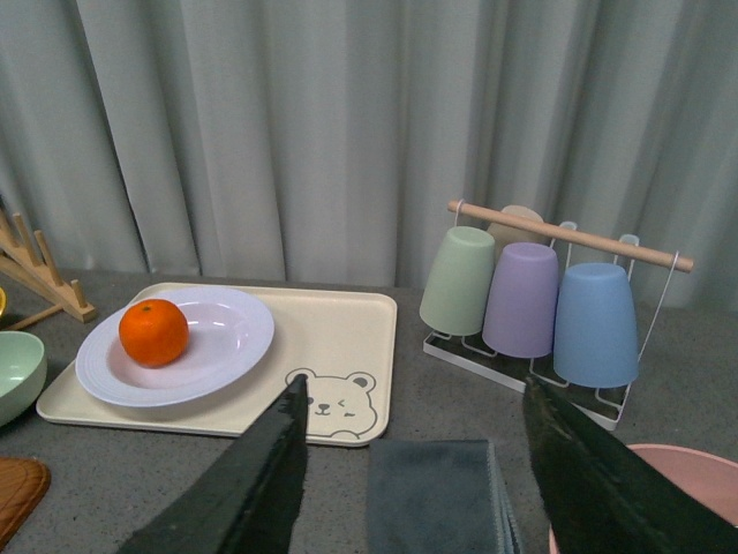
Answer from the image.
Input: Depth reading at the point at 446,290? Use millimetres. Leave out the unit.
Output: 501
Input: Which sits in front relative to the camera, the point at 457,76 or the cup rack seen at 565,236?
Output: cup rack seen at 565,236
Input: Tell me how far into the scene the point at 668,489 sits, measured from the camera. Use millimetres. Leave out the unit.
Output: 67
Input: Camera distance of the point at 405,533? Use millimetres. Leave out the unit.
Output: 368
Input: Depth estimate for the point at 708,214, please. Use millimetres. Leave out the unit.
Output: 612
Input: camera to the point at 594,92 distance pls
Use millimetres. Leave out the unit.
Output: 600
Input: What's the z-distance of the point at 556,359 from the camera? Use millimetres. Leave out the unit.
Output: 468
